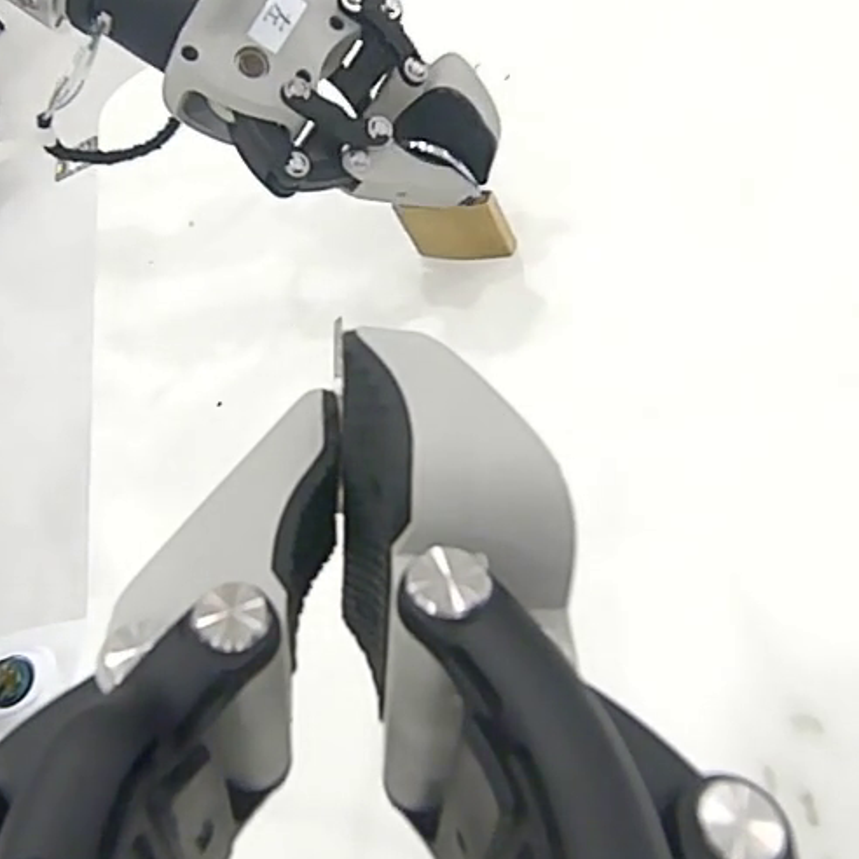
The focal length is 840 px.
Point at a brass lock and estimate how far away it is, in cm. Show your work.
Location: (463, 231)
Endpoints: (409, 238), (508, 225)
Size in pixels = √((508 - 409)² + (238 - 225)²) = 100 px
Actual size ≈ 4.1 cm
Distance from the camera = focal length × actual size / size in pixels = 840 × 4.1 / 100 = 34.4 cm
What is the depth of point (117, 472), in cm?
38.3
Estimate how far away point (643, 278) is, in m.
0.31
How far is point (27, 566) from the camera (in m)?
1.25
